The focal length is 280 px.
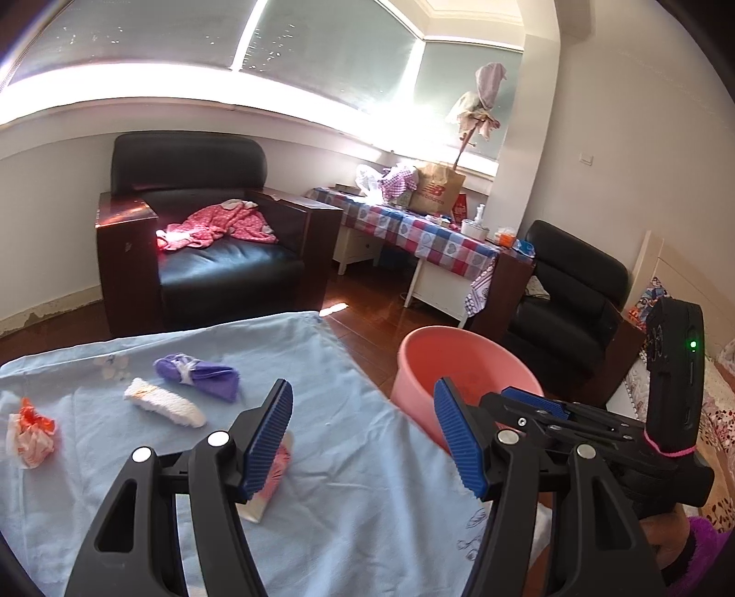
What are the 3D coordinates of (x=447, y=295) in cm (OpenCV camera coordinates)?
(46.5, -9.6, 154.8)

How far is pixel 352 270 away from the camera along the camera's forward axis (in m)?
2.05

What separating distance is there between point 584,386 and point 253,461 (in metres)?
1.60

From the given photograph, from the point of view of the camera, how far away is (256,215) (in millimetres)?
1134

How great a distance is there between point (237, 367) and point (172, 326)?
1.884ft

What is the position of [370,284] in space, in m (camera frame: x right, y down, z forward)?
(0.041, -0.190, 1.917)

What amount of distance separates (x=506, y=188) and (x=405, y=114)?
111.9cm

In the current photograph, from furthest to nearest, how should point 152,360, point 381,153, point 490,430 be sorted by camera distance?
1. point 381,153
2. point 152,360
3. point 490,430

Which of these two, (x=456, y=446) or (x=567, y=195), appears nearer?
(x=456, y=446)

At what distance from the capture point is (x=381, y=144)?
6.763 ft

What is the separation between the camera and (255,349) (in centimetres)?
34.6

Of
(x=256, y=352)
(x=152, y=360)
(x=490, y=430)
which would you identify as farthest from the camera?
(x=256, y=352)

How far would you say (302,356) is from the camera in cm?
36.0

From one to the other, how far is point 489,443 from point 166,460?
0.10m

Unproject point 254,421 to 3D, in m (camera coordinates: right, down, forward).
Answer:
(-0.037, 0.037, 0.085)

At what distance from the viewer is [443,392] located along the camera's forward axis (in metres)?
0.11

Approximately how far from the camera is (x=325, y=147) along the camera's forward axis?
5.460ft

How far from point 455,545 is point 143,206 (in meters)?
1.02

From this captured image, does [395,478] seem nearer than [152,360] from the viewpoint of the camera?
Yes

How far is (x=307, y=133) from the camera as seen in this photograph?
148.3 cm

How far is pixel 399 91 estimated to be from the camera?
6.152 ft

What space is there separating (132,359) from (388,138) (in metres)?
2.45

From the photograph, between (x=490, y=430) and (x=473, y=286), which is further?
(x=473, y=286)
